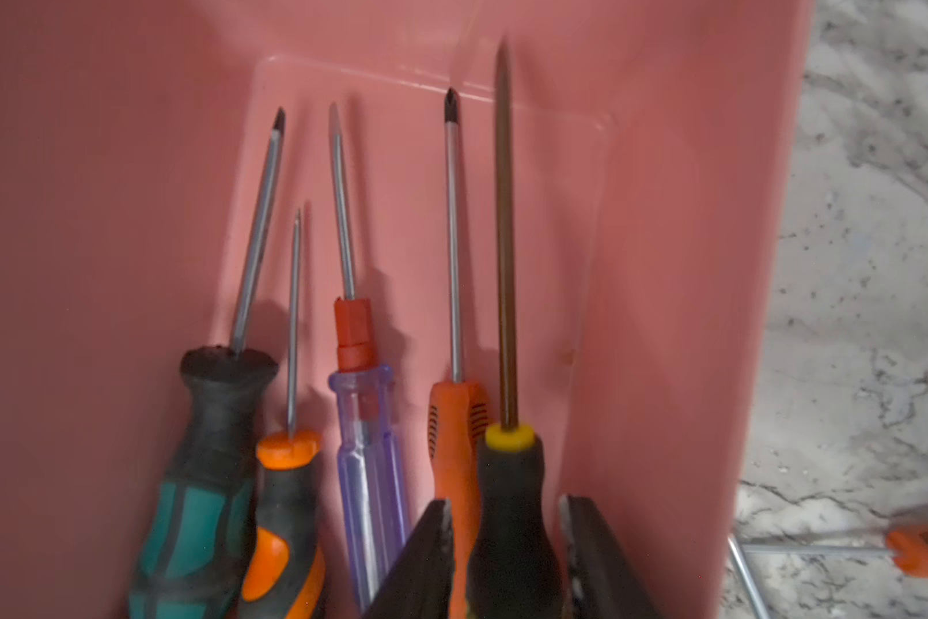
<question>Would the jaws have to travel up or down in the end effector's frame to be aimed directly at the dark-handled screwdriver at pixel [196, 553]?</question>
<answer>It's down.</answer>
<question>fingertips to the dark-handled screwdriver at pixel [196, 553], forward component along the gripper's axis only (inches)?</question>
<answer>About 0.3 in, forward only.</answer>
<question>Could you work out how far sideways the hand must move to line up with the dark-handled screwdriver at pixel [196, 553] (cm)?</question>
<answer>Close to 9.1 cm to the left.</answer>
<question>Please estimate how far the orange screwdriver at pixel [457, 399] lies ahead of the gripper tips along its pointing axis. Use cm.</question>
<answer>3.3 cm ahead.</answer>
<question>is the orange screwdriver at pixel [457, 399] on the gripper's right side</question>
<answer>No</answer>
